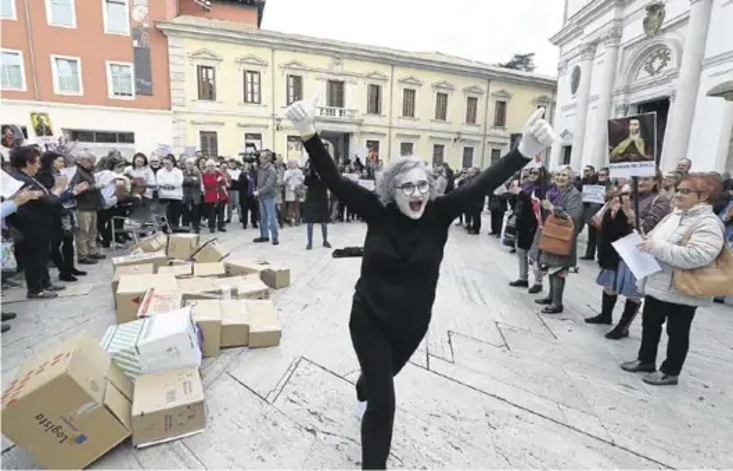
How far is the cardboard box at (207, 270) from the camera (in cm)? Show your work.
Edges: (192, 269), (225, 269)
True size ≈ 39.2 cm
Size in pixels = 225 - 192 = 33 px
Focal length ≈ 390 px
Distance = focal length × true size / size in pixels = 390 × 39.2 / 33 = 463.3 cm
